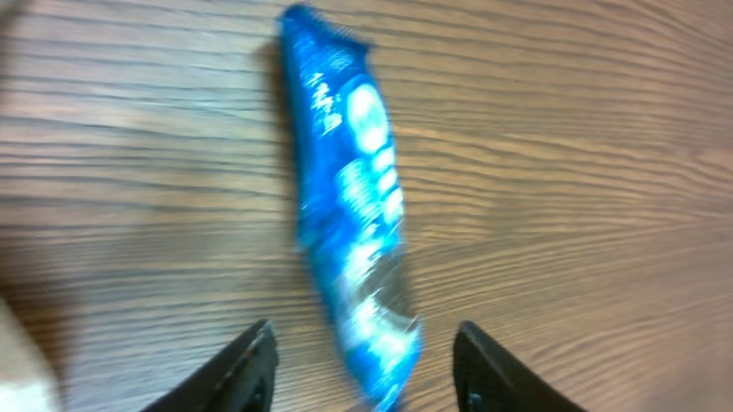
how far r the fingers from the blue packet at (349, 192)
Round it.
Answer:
8 cm
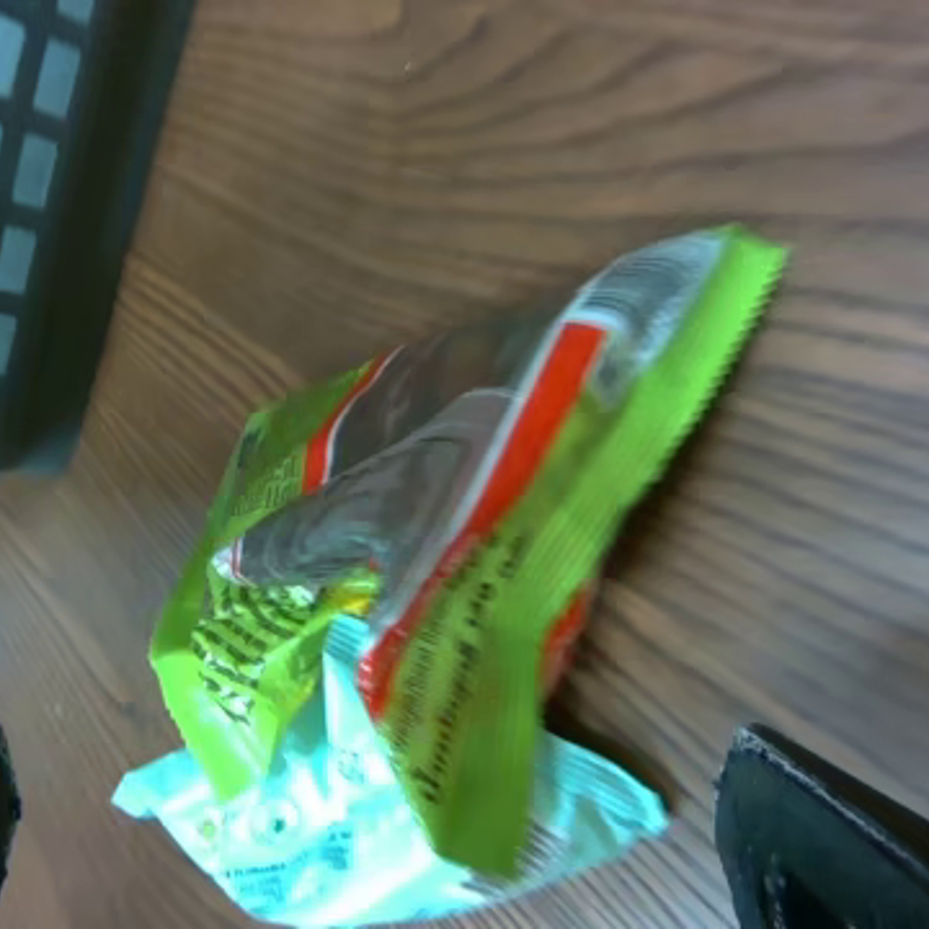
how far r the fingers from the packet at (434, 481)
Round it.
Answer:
6 cm
